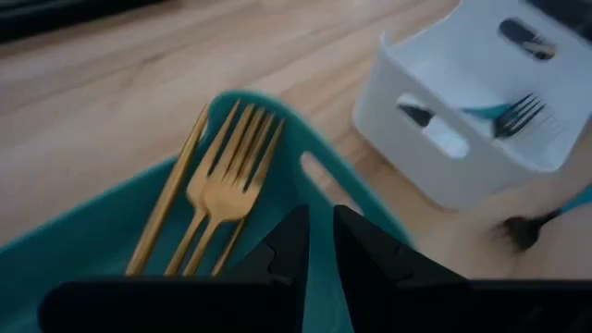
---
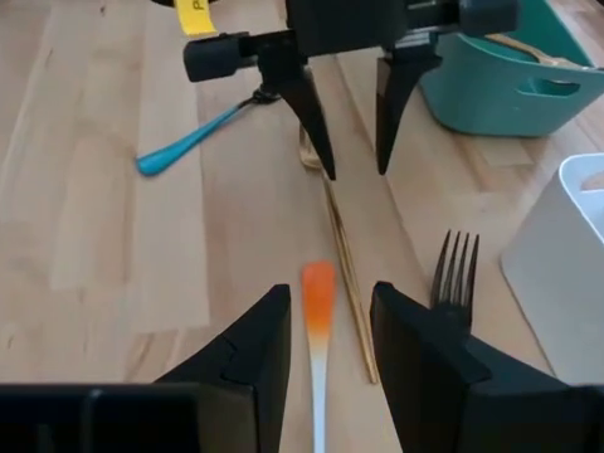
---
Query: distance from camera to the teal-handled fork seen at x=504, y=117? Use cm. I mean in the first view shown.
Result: 30.1 cm
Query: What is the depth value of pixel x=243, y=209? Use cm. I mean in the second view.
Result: 28.6 cm
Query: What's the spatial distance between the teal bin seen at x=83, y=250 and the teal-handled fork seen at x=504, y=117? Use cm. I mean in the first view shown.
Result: 36.3 cm
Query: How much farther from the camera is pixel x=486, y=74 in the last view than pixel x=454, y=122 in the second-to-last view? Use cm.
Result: 12.5 cm
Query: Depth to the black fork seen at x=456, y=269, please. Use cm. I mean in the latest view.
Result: 27.5 cm
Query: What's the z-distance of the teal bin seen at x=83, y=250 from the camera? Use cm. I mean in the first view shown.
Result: 14.7 cm
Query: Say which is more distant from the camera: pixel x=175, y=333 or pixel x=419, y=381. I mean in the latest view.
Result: pixel x=175, y=333
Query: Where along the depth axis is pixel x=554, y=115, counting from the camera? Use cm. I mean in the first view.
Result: 27.3 cm
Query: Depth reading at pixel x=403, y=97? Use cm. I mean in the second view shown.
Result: 24.1 cm
